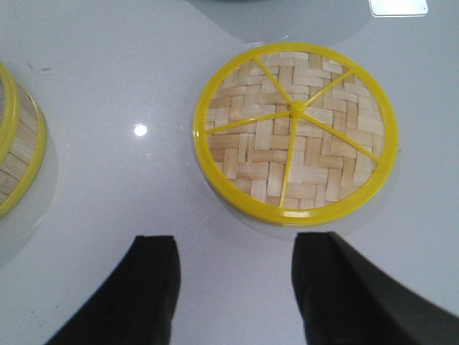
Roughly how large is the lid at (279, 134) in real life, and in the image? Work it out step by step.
Actual size: about 21.7 cm
Endpoints: (193, 134), (396, 134)
Size in pixels = 396 - 193 = 203 px
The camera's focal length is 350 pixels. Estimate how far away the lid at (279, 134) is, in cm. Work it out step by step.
Depth = focal length * actual size / size in pixels = 350 * 21.7 / 203 = 37.4 cm
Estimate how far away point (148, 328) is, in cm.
7.3
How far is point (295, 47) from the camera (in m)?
0.43
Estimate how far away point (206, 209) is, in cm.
37.1
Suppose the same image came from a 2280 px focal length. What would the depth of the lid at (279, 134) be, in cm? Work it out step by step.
Depth = focal length * actual size / size in pixels = 2280 * 21.7 / 203 = 243.7 cm
